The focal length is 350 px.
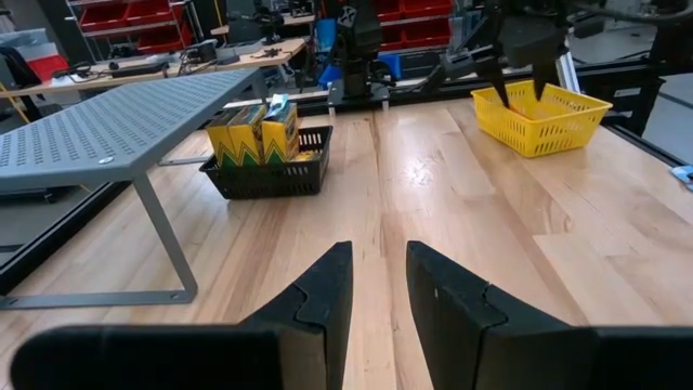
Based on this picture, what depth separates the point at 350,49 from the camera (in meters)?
0.641

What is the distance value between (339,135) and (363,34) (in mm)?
191

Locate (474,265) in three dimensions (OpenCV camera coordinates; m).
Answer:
(0.109, 0.059, 0.305)

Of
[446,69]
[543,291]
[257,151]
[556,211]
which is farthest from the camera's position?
[446,69]

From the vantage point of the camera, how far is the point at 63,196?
2358 millimetres

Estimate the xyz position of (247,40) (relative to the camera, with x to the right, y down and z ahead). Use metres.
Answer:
(-0.680, -1.051, 2.326)

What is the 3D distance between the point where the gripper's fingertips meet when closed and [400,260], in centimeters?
22.0

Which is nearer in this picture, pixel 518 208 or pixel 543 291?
pixel 543 291

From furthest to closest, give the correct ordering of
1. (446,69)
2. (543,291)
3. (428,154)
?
1. (428,154)
2. (446,69)
3. (543,291)

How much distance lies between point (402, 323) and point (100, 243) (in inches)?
14.60

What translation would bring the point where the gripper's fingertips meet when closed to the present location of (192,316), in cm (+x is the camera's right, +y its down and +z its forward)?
(-14.4, 8.2, 18.8)

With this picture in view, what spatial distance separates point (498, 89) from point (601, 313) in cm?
32.0

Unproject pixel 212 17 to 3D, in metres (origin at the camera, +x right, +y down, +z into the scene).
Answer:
(-1.482, -1.957, 3.776)

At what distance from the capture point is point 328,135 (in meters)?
0.467

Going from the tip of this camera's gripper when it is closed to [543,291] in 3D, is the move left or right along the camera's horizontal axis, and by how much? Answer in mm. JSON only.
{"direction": "right", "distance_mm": 141}

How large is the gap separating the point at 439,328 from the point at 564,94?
1.739 feet

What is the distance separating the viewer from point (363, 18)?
0.614 metres

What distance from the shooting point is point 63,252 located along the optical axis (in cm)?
40.9

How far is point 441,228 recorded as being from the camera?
35.6cm

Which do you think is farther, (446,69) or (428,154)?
(428,154)

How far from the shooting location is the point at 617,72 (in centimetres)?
65.5

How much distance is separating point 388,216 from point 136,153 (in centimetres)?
24.3

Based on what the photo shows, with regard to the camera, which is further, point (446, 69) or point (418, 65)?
point (418, 65)

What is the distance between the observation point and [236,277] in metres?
0.332

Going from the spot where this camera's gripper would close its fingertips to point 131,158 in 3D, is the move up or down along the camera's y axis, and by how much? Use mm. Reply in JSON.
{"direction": "up", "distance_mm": 48}

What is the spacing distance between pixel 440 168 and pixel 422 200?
8.2cm

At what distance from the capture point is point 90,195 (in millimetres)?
490
